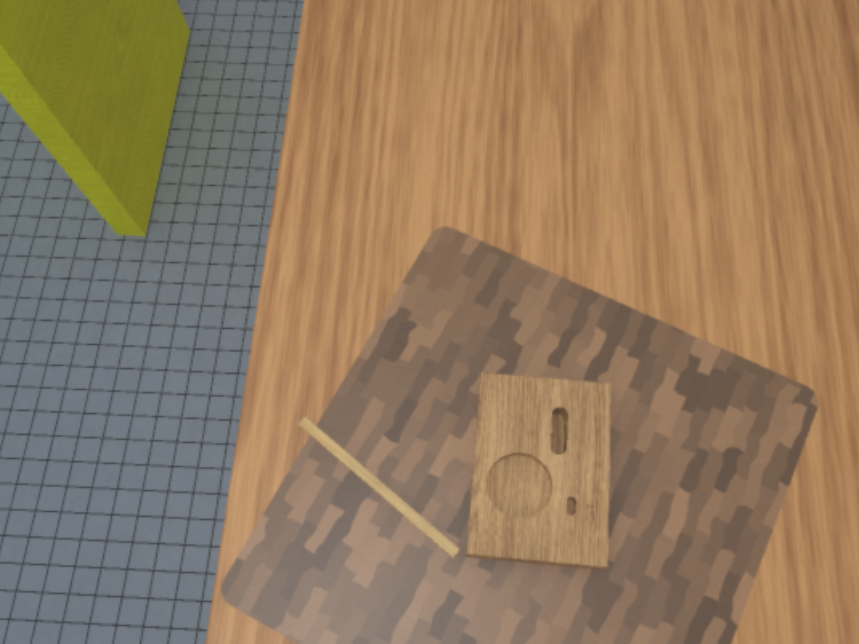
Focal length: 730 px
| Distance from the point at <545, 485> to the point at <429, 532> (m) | 0.104 |
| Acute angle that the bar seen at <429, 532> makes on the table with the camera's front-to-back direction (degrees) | 45 |
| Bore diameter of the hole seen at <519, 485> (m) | 0.055 |
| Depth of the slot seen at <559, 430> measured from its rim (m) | 0.020 |
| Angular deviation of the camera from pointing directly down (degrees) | 24 |
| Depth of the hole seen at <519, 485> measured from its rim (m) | 0.010 |
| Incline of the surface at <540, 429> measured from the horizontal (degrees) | 0 |
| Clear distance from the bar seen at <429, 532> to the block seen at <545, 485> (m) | 0.006 |
